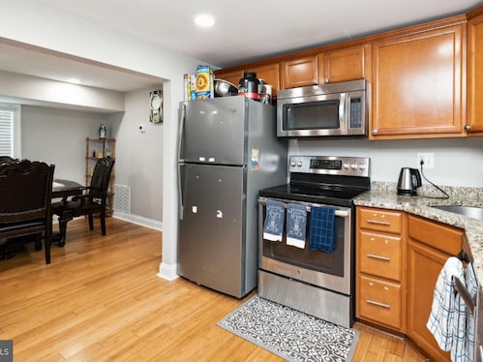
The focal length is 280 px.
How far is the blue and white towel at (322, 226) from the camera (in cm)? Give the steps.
Endpoints: (322, 206), (322, 252)
Physical size: about 32.2 cm
Apparent size = 252 - 206 = 46 px
Distance from the camera = focal length * physical size / apparent size = 280 * 32.2 / 46 = 196.0 cm
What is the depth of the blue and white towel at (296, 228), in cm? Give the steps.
Endpoints: (296, 203), (296, 247)
Physical size: about 32.6 cm
Apparent size = 247 - 203 = 44 px
Distance from the camera = focal length * physical size / apparent size = 280 * 32.6 / 44 = 207.5 cm
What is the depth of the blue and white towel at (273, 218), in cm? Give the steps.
Endpoints: (276, 200), (272, 241)
Physical size: about 32.2 cm
Apparent size = sqrt((276 - 272)^2 + (241 - 200)^2) = 41 px
Distance from the camera = focal length * physical size / apparent size = 280 * 32.2 / 41 = 219.9 cm
